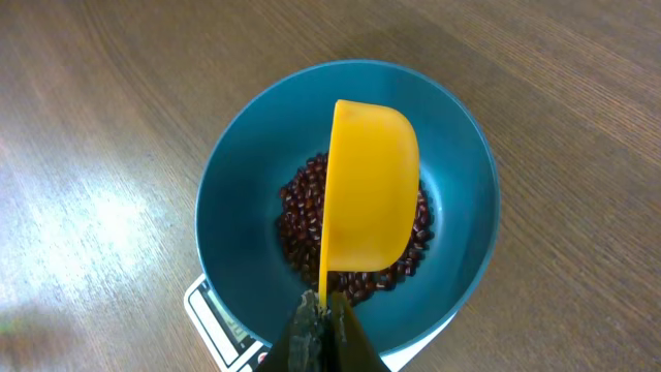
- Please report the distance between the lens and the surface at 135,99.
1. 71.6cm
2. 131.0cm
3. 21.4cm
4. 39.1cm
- 4.
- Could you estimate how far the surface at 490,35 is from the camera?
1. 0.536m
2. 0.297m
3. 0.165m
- 2.
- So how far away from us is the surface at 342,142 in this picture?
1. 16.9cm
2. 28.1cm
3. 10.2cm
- 3.
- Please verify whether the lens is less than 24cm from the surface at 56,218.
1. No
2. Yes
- 1.
